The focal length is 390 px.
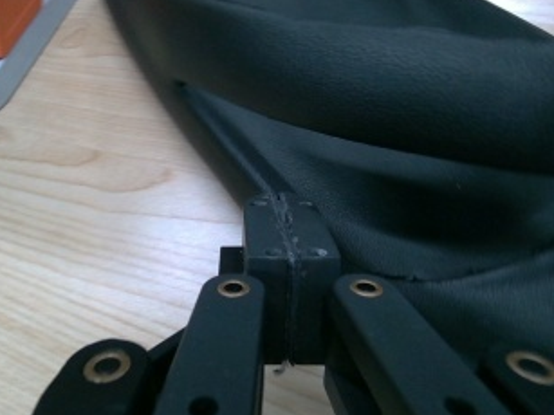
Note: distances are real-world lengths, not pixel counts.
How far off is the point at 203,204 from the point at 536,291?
0.100 m

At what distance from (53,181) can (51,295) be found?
47mm

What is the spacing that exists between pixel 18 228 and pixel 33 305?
0.033 metres

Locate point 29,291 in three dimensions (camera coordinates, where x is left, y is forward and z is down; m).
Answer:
(0.087, 0.131, 0.030)

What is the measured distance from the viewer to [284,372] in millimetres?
108

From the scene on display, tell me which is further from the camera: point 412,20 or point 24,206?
point 412,20

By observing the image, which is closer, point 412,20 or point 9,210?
point 9,210

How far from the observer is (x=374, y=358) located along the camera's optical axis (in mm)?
58

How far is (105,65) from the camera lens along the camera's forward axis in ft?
0.572

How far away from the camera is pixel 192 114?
0.494 feet

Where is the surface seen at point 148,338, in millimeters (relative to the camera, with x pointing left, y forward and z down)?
(41, 122, 42)

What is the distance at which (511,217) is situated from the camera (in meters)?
0.107

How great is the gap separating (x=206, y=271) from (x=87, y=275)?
43mm

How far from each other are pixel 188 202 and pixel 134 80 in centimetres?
6.9

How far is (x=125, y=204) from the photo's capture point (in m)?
0.143

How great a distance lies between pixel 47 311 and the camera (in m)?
0.128

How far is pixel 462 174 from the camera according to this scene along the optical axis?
11.6cm

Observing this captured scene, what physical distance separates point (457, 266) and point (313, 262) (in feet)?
0.154

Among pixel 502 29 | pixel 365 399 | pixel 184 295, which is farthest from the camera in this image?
pixel 502 29

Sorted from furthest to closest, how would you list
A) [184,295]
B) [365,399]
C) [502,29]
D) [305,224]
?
[502,29], [184,295], [305,224], [365,399]

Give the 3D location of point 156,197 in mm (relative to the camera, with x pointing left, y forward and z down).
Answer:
(45, 143, -4)

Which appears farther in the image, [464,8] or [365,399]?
[464,8]

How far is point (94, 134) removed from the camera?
15.8 centimetres
